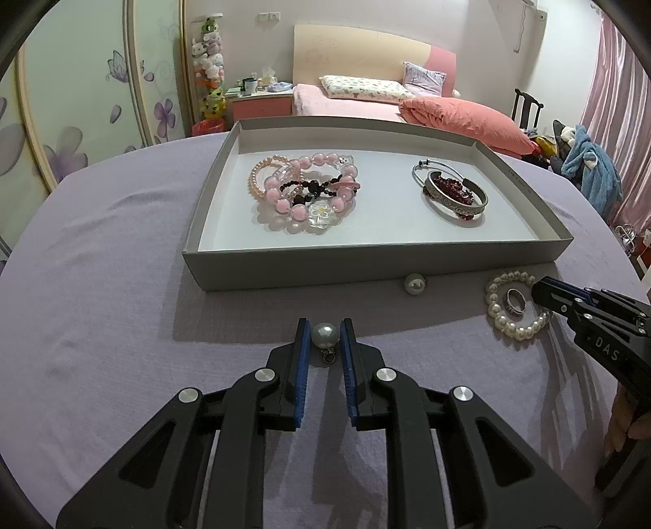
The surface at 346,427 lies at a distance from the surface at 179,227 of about 175 millimetres.
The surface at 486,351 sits 123 millimetres from the camera.
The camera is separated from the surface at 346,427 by 97 millimetres.
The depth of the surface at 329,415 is 100 millimetres.
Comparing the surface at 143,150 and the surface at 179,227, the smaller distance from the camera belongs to the surface at 179,227.
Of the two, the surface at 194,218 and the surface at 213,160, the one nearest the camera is the surface at 194,218.
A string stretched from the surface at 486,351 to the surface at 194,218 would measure 190 millimetres.
